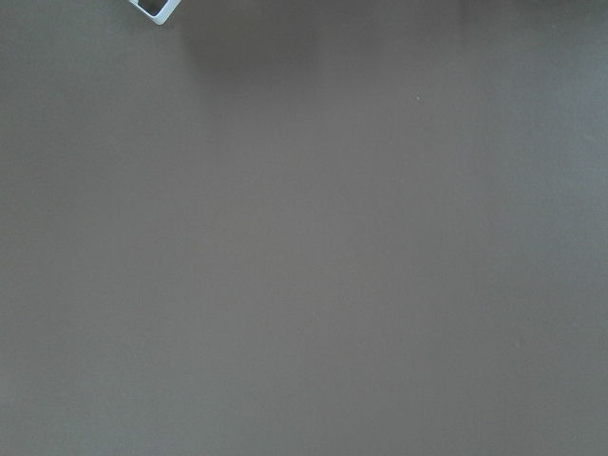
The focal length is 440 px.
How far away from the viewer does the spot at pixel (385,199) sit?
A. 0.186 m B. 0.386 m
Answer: B. 0.386 m
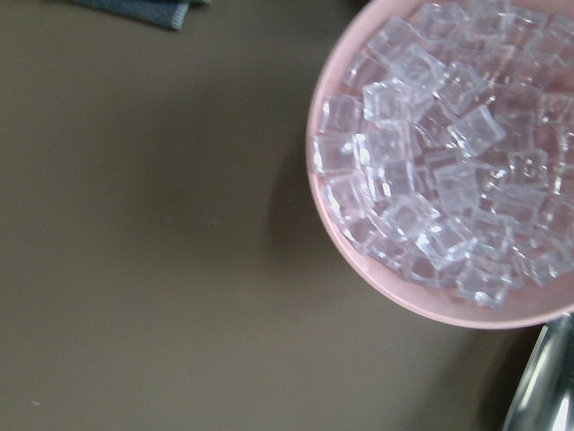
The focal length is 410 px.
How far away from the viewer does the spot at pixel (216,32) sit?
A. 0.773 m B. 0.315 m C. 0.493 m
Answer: B. 0.315 m
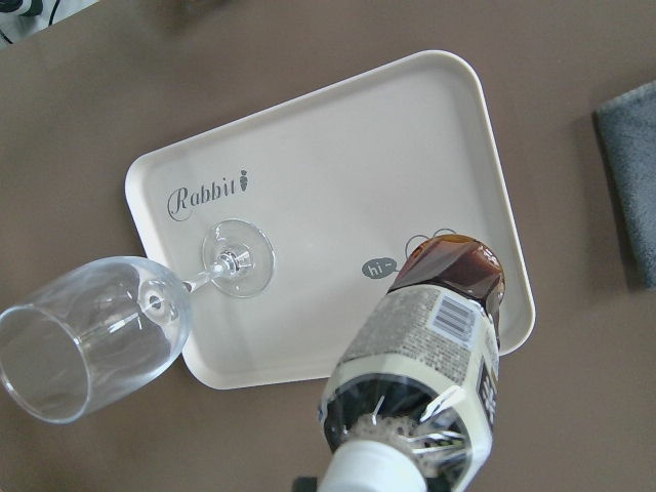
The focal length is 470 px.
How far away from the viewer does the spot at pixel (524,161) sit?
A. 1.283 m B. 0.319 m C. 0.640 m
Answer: B. 0.319 m
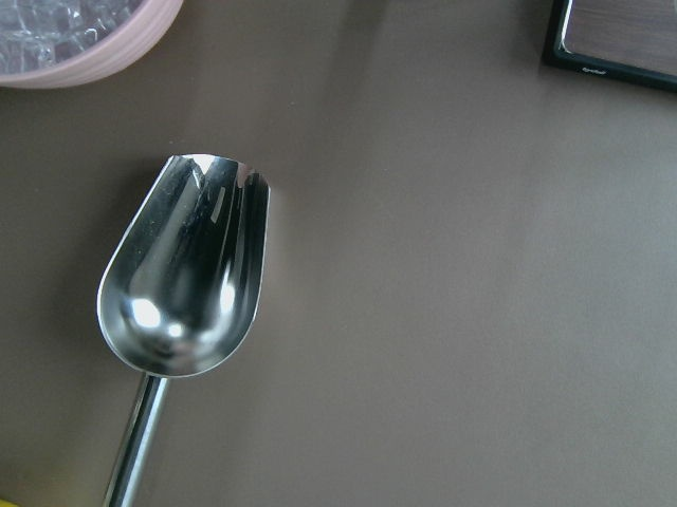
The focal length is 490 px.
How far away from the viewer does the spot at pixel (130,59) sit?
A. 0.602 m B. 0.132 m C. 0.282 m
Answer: C. 0.282 m
